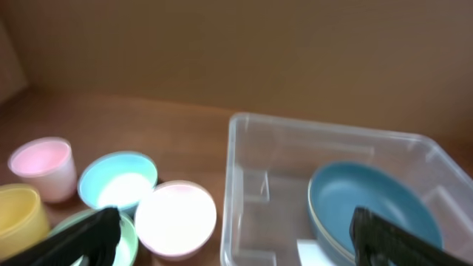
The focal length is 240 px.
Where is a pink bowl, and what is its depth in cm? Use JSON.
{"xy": [176, 211], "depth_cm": 39.9}
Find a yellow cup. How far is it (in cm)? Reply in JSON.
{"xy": [25, 228], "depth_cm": 29.0}
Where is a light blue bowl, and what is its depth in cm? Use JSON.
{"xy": [119, 178], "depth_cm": 44.0}
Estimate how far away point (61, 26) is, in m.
0.55
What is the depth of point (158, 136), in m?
0.55
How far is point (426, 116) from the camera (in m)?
0.68
